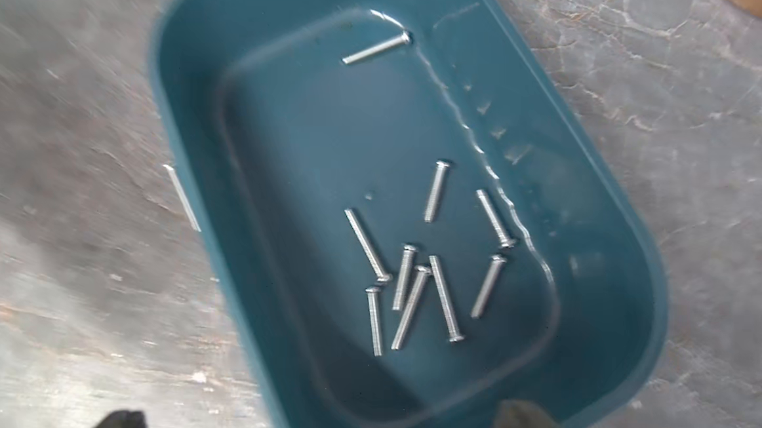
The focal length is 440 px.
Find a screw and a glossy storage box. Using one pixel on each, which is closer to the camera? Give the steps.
Screw: pixel (498, 261), depth ≈ 23.9 cm
Glossy storage box: pixel (301, 135), depth ≈ 26.9 cm
Depths: 23.9 < 26.9
Closer to the camera: screw
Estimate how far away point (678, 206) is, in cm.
24.7
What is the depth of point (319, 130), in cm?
27.0
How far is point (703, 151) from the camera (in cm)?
25.6
